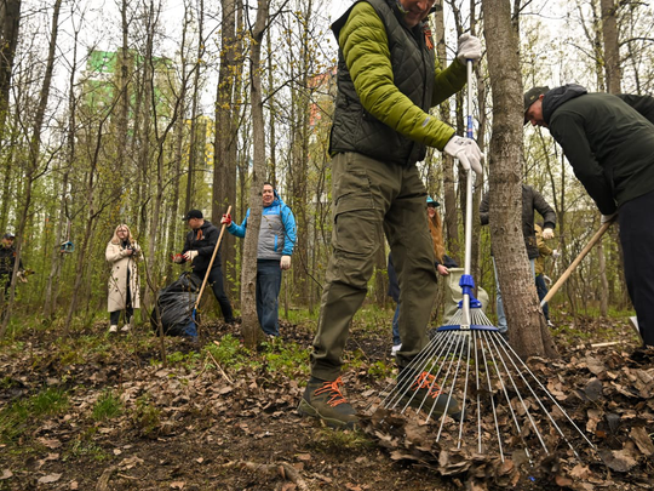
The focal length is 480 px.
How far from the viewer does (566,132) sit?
3089 mm

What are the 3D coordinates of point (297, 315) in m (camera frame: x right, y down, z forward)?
(-0.58, 1.40, 9.73)

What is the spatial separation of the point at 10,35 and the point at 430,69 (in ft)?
33.7

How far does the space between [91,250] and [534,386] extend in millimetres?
6910

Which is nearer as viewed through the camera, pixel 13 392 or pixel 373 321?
pixel 13 392

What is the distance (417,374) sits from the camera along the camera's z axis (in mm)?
2450

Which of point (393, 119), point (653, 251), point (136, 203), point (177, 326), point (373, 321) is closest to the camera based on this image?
point (393, 119)

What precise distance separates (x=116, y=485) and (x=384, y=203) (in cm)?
174

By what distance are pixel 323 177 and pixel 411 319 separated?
24.3 ft

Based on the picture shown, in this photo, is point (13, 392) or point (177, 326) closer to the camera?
point (13, 392)

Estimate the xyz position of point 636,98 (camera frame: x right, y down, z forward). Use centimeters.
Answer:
(234, -111, 341)

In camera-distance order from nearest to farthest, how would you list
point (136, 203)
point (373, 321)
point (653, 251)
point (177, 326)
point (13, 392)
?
point (653, 251) → point (13, 392) → point (177, 326) → point (373, 321) → point (136, 203)

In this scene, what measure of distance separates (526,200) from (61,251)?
6.39m

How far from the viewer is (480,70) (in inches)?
266

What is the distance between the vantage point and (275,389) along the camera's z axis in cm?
354

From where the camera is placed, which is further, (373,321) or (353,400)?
(373,321)

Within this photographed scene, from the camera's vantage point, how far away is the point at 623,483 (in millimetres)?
1866

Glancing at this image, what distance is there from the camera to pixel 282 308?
40.3 feet

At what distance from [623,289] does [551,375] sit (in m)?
12.5

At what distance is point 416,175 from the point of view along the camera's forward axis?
9.04 ft

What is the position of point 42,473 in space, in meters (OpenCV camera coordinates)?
(-1.23, 0.98, 2.20)

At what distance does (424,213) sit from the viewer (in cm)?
276

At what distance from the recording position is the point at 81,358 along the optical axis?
4741mm
